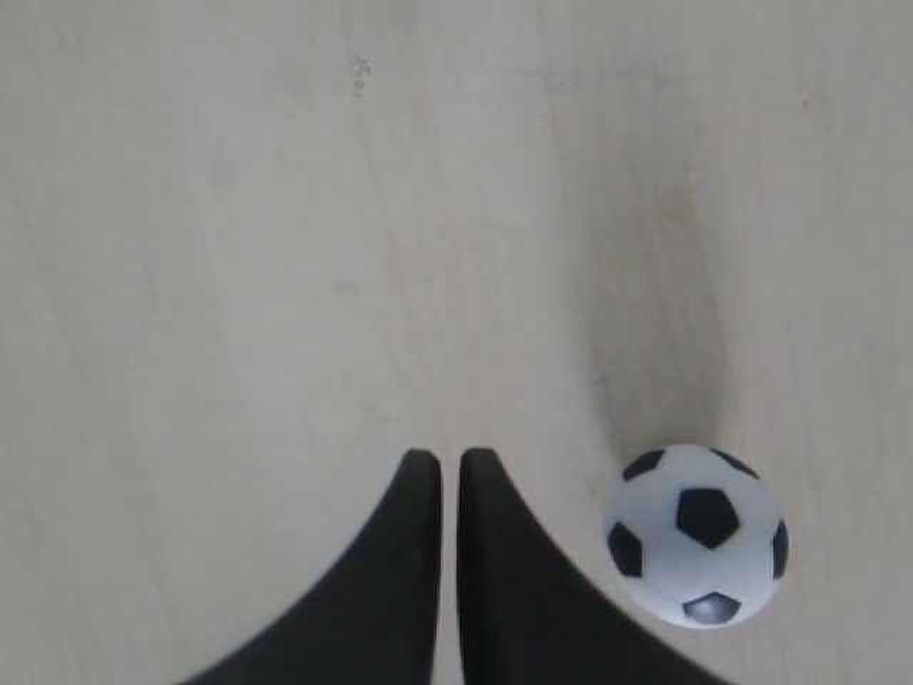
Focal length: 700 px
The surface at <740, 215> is 0.0 cm above the table.
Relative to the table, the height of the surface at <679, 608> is 3.2 cm.
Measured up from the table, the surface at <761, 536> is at 3.1 cm.
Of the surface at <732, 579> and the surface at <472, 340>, the surface at <472, 340> is lower.
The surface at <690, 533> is 3.2 cm above the table.
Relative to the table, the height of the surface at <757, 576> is 3.3 cm.
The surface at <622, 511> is 2.4 cm above the table.
